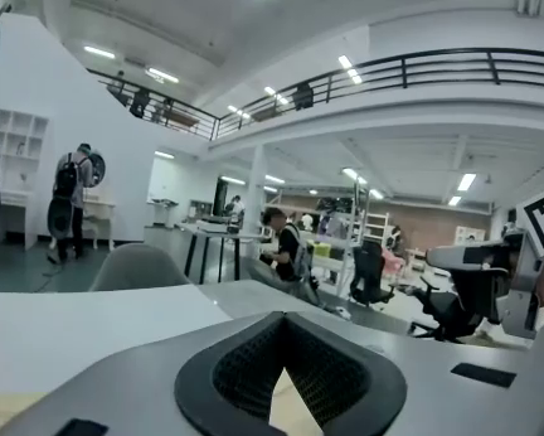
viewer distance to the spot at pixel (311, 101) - 135 in.
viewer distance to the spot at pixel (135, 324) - 13 in.
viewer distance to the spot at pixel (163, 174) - 215 in.
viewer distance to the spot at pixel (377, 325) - 67 in.
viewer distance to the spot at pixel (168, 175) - 220 in.
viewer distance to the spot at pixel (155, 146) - 127 in.
